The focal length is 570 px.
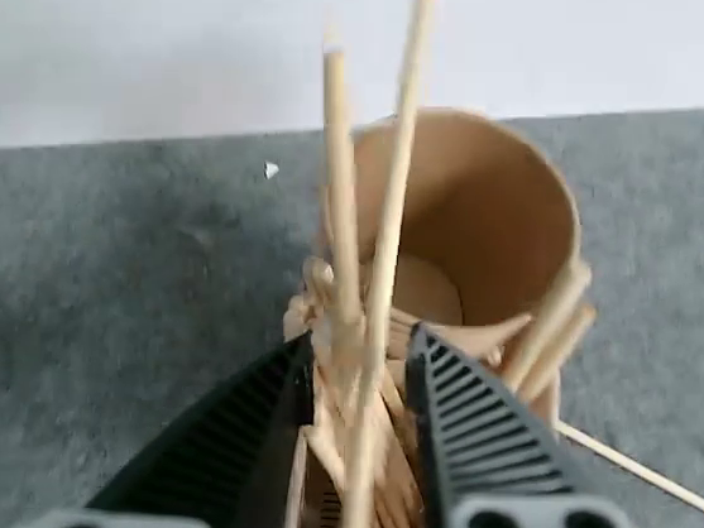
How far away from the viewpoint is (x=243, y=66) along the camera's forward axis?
0.342 metres

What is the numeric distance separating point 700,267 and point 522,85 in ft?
0.553

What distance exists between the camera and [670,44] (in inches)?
15.19

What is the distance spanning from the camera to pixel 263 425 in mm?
102

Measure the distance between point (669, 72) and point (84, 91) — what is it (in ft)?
1.289

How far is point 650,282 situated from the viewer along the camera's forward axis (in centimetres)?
37.3

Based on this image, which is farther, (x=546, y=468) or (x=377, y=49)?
(x=377, y=49)

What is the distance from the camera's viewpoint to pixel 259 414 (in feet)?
0.344

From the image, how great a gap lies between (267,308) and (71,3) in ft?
0.627

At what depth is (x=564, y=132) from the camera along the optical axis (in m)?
0.430

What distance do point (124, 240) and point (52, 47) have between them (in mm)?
115

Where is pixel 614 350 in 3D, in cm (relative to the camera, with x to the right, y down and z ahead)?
(15.8, 5.2, 34.7)

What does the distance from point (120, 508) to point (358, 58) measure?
1.043 feet

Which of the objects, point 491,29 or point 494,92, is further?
point 494,92

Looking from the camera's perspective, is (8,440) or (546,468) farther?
(8,440)

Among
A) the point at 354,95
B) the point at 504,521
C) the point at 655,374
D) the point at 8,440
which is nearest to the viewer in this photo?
the point at 504,521

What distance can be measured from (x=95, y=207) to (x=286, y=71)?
15.0 centimetres

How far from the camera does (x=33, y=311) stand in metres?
0.328

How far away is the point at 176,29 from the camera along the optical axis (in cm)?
31.3

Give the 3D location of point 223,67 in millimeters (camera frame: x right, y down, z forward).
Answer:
(-77, -117, 341)

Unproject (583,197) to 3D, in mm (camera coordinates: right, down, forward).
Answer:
(161, -46, 402)

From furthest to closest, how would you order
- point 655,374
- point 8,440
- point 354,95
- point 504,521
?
point 354,95 > point 655,374 > point 8,440 > point 504,521

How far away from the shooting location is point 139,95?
0.349 meters
